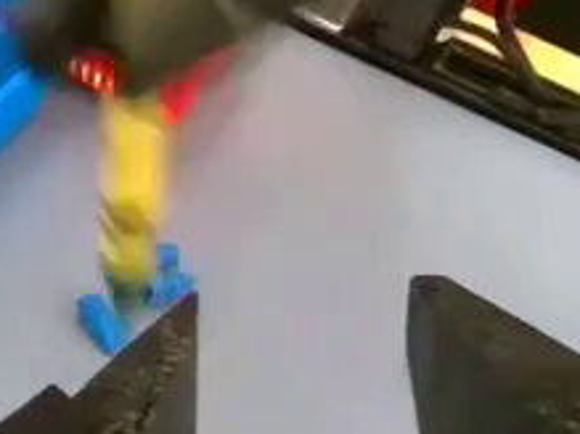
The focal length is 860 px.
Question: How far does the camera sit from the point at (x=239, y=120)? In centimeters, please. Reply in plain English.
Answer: 44.1cm.

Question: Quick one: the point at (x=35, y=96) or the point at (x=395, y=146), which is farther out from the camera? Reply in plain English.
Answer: My answer is the point at (x=395, y=146).

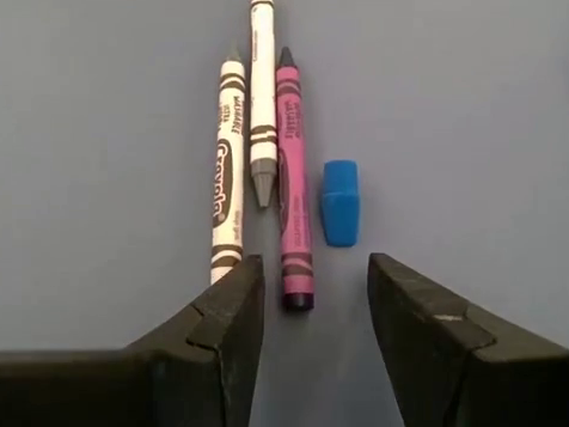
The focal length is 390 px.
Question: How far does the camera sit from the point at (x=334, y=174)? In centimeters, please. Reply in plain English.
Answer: 11.4cm.

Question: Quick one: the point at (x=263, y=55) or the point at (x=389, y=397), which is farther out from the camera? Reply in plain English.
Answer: My answer is the point at (x=263, y=55).

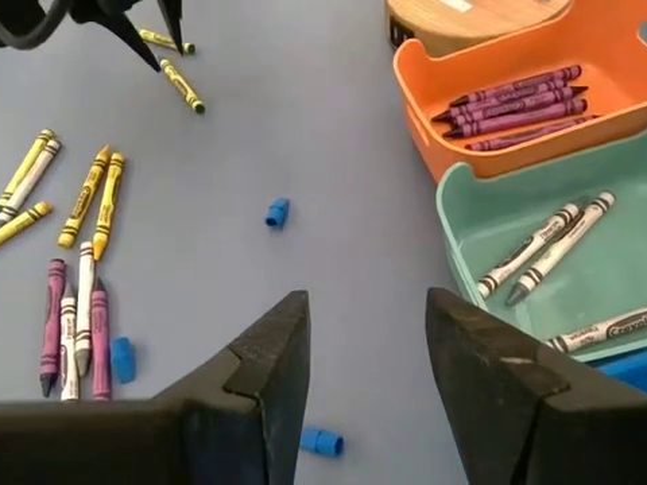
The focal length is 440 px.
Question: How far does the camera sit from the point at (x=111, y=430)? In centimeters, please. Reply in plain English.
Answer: 3.5cm.

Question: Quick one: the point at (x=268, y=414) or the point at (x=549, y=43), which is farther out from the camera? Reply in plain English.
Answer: My answer is the point at (x=549, y=43).

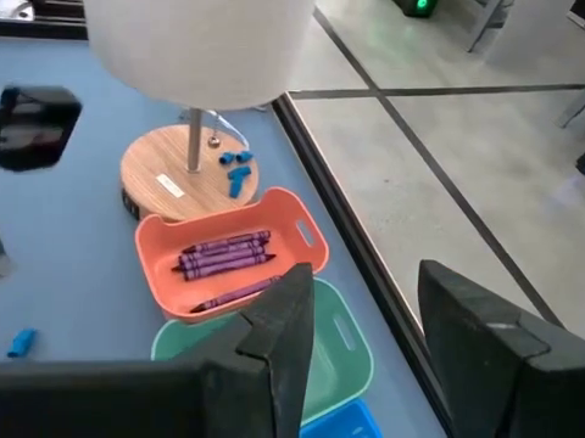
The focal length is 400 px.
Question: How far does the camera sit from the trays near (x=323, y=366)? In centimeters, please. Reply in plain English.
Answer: 35.7cm.

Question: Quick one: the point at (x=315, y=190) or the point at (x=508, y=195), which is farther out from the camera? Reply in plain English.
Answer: My answer is the point at (x=508, y=195).

